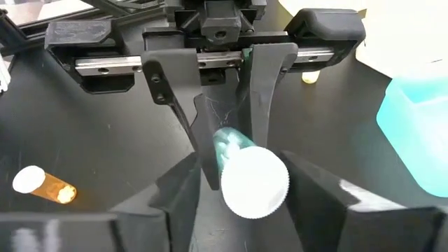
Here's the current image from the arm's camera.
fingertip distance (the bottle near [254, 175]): 3.3cm
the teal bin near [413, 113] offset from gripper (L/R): Right by 17.1cm
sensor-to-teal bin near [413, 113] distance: 21.5cm
